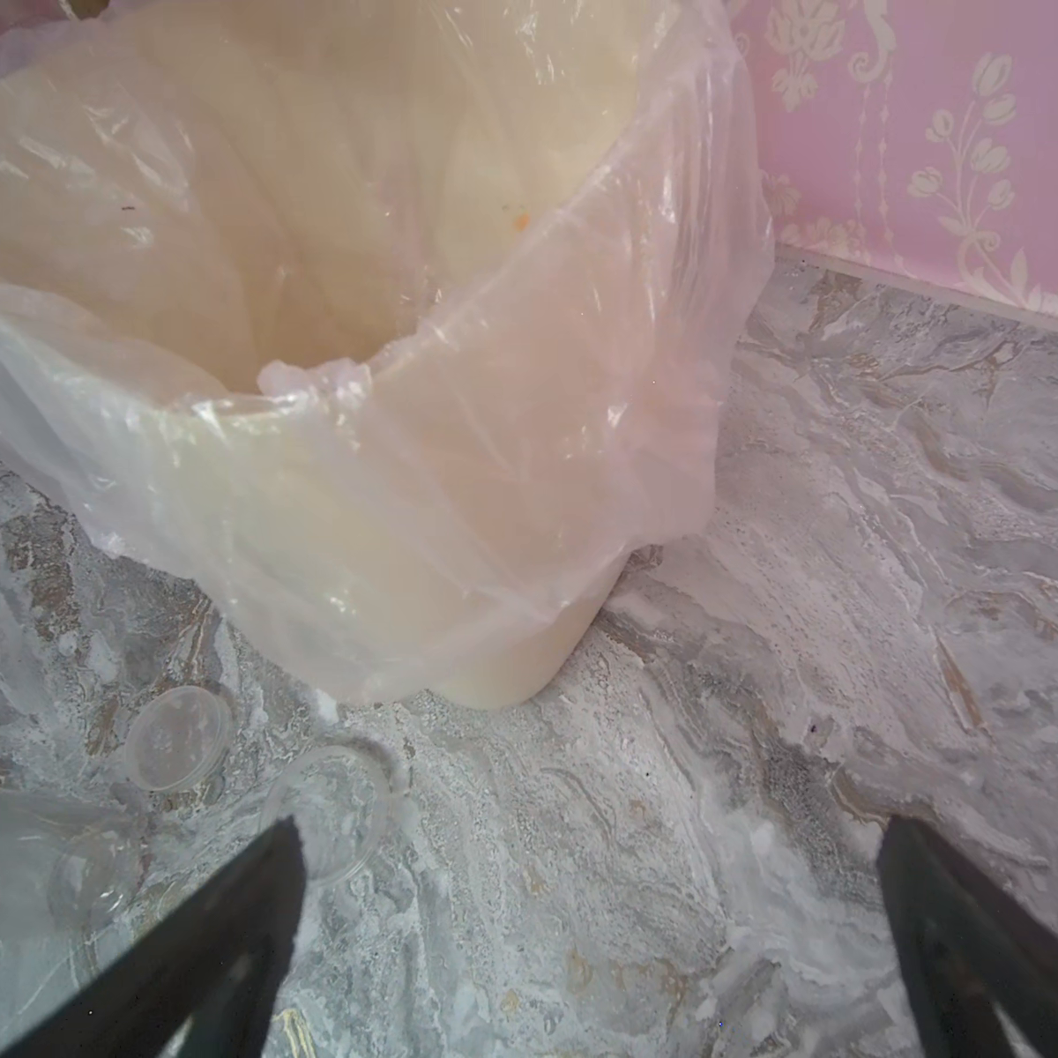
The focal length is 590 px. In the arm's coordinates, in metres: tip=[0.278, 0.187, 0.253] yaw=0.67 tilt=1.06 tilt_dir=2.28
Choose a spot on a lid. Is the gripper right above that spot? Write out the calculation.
Lid: pixel (179, 735)
Spot straight below the gripper: (619, 921)
Gap right in the picture ≈ -0.259 m
Gap up in the picture ≈ 0.085 m
Picture right, in the arm's axes = (cos(yaw), sin(yaw)) = (cos(0.67), sin(0.67)) = (0.784, 0.621)
Picture up, in the arm's axes = (-sin(yaw), cos(yaw)) = (-0.621, 0.784)
Move = gap right · picture right + gap up · picture up = -0.259 · (0.784, 0.621) + 0.085 · (-0.621, 0.784) = (-0.256, -0.094) m
New position = tip + move = (0.278, 0.187) + (-0.256, -0.094) = (0.022, 0.093) m
Distance to move = √((-0.256)² + (-0.094)²) = 0.273 m
Lined up (within 0.02 m)? 0.273 ≥ 0.02, so no
